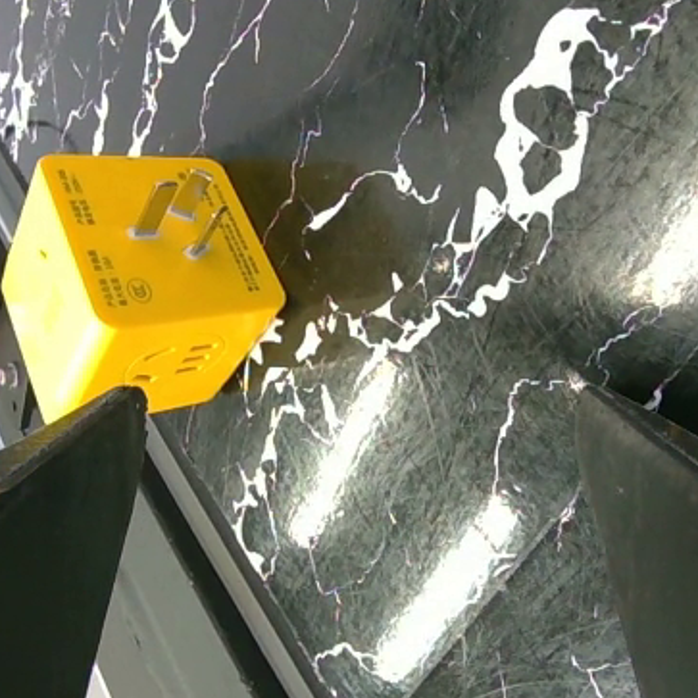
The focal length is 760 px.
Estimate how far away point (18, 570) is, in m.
0.097
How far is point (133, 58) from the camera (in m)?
0.285
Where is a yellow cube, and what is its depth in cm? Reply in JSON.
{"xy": [139, 283], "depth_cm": 20.1}
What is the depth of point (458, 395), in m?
0.179
